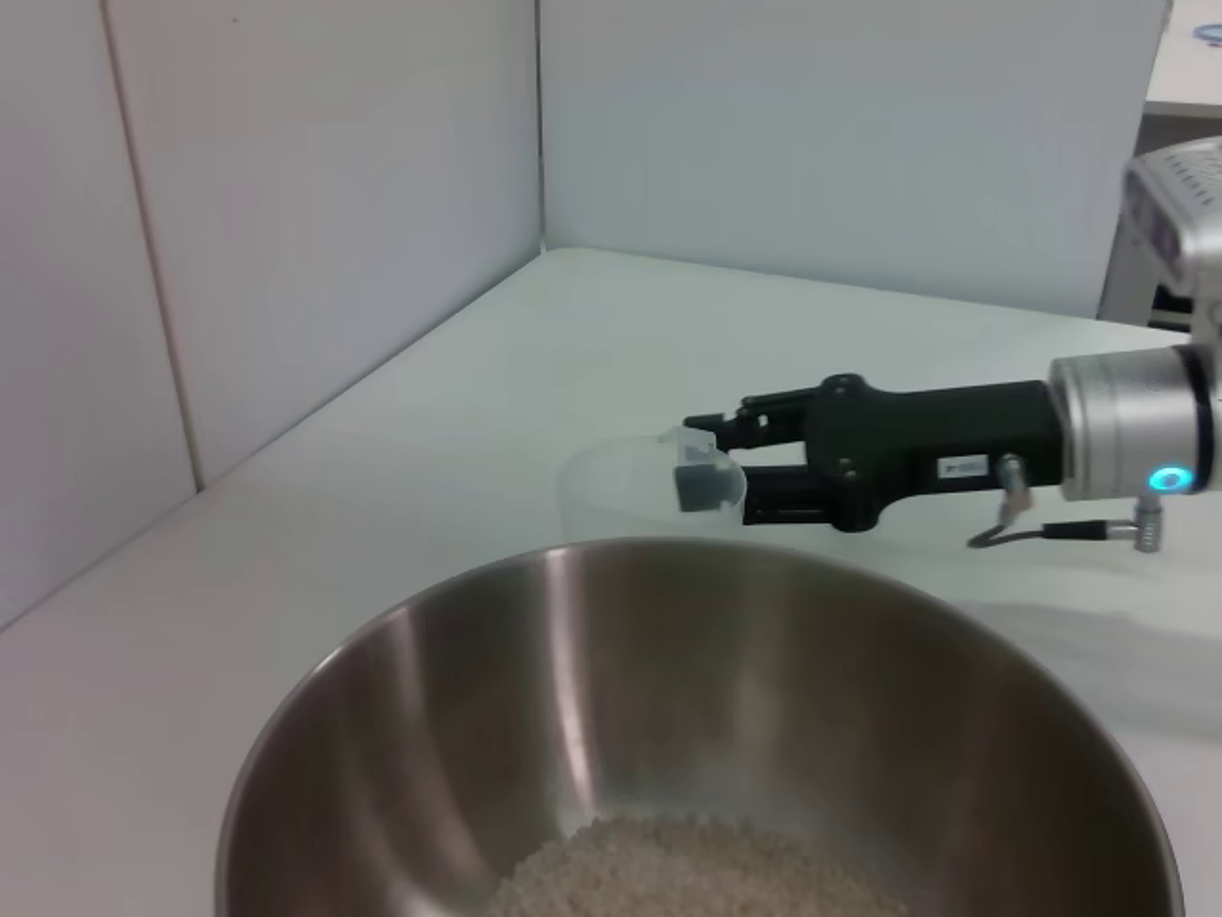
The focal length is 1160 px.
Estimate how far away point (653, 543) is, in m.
0.387
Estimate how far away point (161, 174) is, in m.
0.505
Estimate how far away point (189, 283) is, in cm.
53.6
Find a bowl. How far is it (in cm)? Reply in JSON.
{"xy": [688, 669], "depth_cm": 39.0}
